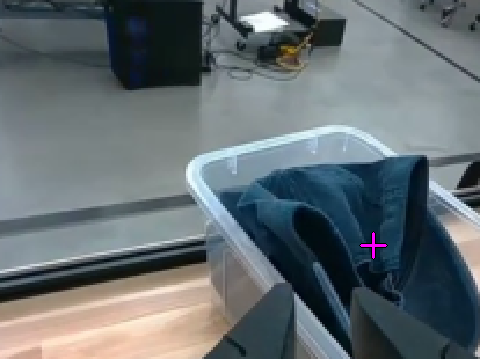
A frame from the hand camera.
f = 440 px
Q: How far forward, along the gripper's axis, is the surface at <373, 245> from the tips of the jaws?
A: 23.4 centimetres.
